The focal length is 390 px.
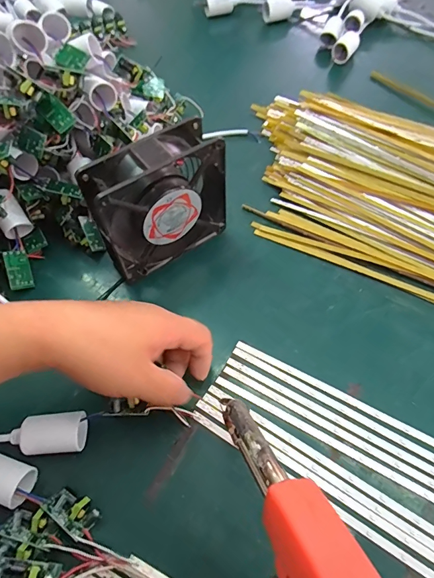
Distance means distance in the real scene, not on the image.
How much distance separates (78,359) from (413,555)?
26.3cm

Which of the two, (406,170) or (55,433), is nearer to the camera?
(55,433)

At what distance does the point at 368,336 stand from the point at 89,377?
24.3 centimetres

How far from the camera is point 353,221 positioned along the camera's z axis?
1.343 ft

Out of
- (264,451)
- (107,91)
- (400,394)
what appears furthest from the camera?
(107,91)

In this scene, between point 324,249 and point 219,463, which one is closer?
point 219,463

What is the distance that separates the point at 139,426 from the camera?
31.5cm

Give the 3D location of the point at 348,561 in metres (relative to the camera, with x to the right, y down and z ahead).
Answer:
(0.053, 0.110, 0.155)

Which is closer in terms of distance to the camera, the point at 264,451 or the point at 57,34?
the point at 264,451

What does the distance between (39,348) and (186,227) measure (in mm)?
185

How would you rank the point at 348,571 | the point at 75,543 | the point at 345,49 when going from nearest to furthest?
the point at 348,571, the point at 75,543, the point at 345,49

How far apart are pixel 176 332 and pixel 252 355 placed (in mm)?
91

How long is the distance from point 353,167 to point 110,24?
475mm

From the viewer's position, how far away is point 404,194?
41.0 cm

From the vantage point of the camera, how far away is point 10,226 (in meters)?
0.373

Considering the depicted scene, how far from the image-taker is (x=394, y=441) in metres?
0.304

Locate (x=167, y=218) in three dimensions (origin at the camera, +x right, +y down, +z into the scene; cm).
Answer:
(-4.4, -6.3, 34.8)

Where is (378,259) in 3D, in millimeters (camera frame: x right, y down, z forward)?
(164, -29, 391)

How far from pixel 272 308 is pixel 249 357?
56 millimetres

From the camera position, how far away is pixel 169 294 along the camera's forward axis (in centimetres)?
38.0

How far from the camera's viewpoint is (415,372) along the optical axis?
0.333 meters

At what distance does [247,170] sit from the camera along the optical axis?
18.20 inches

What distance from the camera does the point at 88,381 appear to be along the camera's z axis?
0.252m
